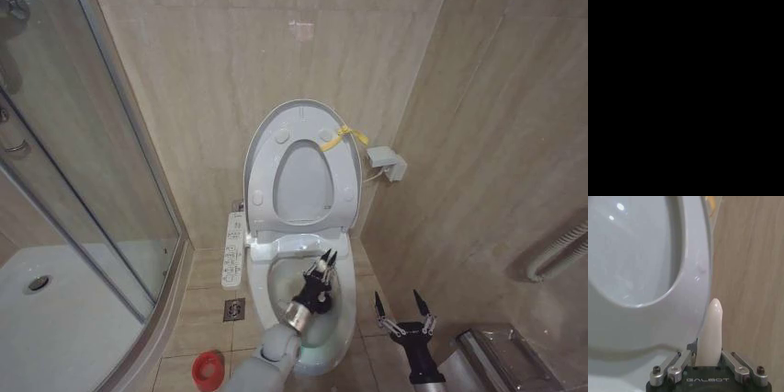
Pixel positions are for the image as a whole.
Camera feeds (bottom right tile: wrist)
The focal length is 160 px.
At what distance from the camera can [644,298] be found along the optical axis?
337mm

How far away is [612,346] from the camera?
28.0 cm

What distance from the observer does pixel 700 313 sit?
34.6cm

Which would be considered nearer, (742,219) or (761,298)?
(761,298)

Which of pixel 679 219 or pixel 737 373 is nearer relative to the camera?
pixel 737 373

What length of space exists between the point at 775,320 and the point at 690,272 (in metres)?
0.337

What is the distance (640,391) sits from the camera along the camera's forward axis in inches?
12.66

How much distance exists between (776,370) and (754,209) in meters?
0.531

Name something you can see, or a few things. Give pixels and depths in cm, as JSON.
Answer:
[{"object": "toilet brush", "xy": [709, 334], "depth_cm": 15.2}]

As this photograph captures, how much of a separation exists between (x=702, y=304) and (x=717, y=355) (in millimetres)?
195

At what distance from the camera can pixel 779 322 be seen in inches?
18.64

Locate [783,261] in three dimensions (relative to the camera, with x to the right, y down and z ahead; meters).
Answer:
(0.345, -0.088, 0.524)

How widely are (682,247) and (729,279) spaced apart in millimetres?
394

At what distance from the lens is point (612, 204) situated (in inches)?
12.63

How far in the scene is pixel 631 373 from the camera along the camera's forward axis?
1.030ft

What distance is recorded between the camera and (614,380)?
0.299 m

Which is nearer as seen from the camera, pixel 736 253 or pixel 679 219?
pixel 679 219

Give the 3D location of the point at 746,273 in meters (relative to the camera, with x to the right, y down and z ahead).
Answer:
(0.251, -0.065, 0.626)
